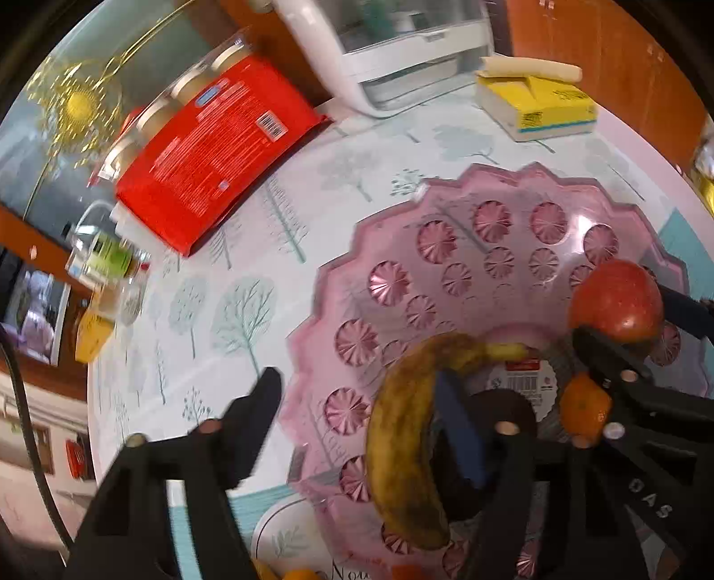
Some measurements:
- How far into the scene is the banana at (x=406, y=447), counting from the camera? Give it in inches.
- 4.7 in
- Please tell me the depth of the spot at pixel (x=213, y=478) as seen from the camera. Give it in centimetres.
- 5.1 cm
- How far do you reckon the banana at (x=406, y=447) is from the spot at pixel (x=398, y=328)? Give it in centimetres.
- 7.9 cm
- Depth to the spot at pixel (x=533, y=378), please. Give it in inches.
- 6.0 in
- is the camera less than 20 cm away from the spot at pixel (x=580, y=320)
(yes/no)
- yes
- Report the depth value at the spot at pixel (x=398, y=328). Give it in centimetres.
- 17.8 cm
